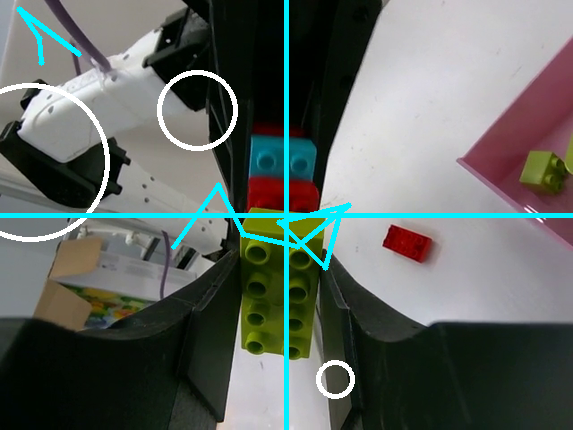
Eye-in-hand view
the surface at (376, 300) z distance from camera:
0.091m
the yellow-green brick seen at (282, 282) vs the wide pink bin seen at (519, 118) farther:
The wide pink bin
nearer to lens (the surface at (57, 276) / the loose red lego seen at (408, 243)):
The loose red lego seen at (408, 243)
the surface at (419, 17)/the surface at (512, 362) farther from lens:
The surface at (419, 17)
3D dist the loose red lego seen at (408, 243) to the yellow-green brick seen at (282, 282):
0.323m
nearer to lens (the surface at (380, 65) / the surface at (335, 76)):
The surface at (335, 76)
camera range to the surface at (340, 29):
0.169m
